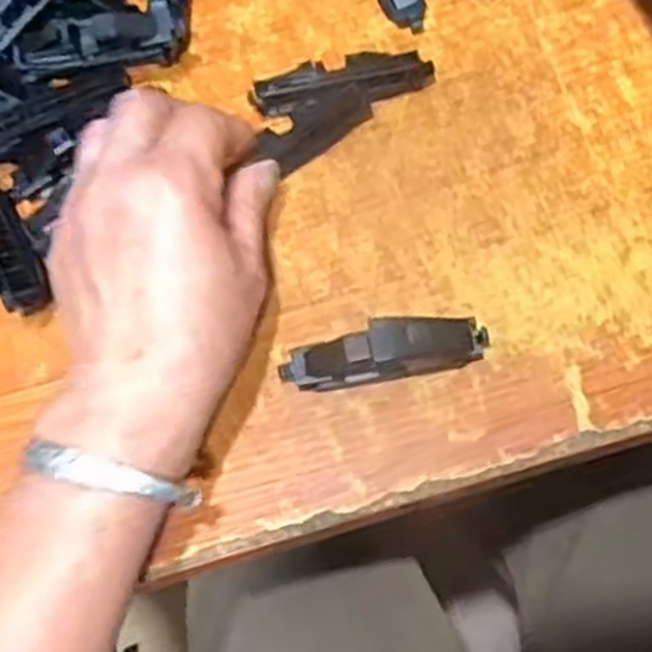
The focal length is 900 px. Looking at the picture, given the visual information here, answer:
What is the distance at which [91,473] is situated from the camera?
0.982ft

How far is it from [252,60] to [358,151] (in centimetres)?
7.3

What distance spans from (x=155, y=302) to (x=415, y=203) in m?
0.13

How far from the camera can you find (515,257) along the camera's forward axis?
379 mm

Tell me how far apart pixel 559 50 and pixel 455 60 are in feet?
0.16

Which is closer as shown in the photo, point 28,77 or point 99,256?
point 99,256

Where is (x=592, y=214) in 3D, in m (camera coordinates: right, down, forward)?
(0.114, -0.048, 0.381)

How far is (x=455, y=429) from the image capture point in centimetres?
35.5

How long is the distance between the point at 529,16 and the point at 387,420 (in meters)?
0.21

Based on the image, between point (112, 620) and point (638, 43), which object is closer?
point (112, 620)

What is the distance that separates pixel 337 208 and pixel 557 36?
13.4 cm

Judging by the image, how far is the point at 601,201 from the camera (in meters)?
0.38

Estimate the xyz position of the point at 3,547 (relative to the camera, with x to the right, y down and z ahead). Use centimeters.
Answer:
(-10.5, 7.2, 30.1)

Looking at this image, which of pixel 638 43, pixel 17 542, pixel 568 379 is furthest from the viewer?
pixel 638 43

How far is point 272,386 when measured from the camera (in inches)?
14.55

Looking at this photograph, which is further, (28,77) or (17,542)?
(28,77)

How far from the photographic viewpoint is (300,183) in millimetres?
401

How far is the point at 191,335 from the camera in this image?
1.041 feet

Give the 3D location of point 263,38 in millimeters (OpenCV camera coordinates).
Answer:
(-30, -139, 432)

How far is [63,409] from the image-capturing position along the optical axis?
0.32 meters

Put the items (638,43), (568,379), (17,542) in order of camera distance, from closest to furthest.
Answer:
(17,542), (568,379), (638,43)

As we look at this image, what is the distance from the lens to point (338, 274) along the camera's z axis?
384 mm

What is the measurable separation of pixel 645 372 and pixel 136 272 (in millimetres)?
200
